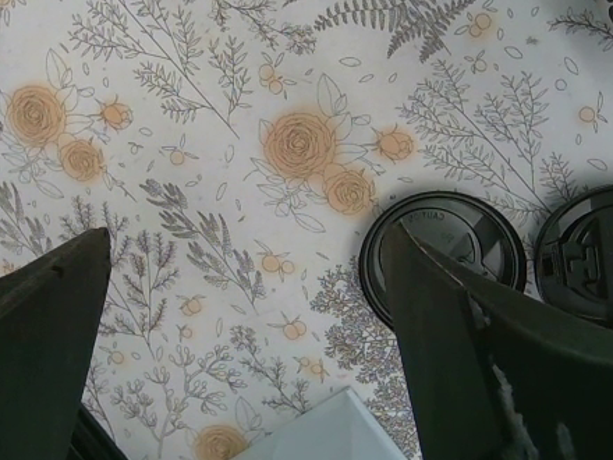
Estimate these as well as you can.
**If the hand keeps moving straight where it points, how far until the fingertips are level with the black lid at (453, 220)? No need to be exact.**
4in in the pointing direction.

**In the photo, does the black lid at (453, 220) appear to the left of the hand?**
No

